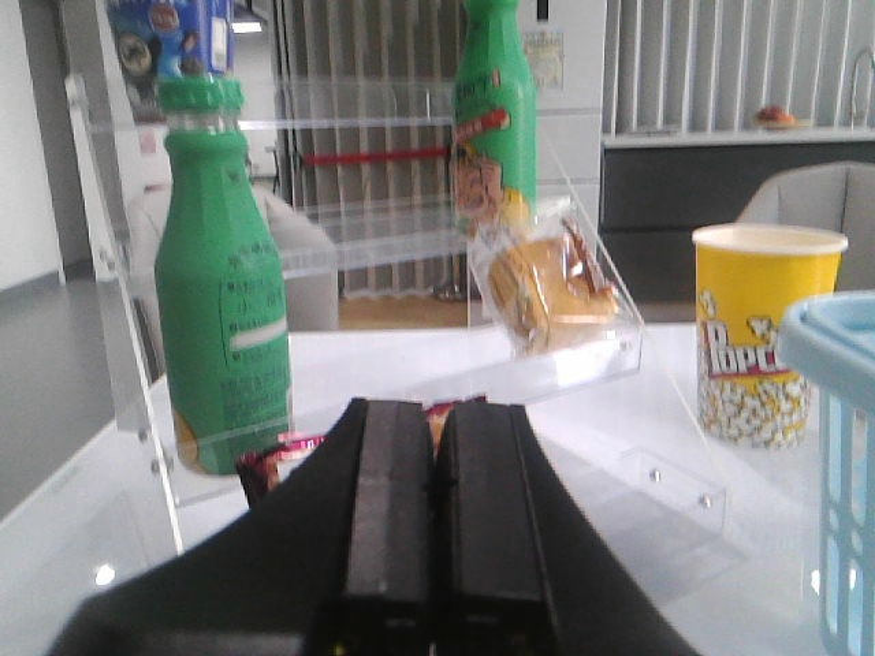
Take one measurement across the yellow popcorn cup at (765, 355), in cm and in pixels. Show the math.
True size ≈ 20.5 cm
Edges: (762, 447), (770, 224)
Apparent size = sqrt((770 - 762)^2 + (447 - 224)^2) = 223 px
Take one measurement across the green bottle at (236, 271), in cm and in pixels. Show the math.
True size ≈ 6.2 cm
Edges: (157, 281), (280, 266)
Apparent size = sqrt((280 - 157)^2 + (281 - 266)^2) = 124 px
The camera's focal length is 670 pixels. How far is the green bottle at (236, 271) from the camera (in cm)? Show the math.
Distance = focal length * true size / apparent size = 670 * 6.2 / 124 = 33.5 cm
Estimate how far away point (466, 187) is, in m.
0.522
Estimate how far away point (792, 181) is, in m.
1.591
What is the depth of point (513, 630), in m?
0.070
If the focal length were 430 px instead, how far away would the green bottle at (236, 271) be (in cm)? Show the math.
Distance = focal length * true size / apparent size = 430 * 6.2 / 124 = 21.5 cm
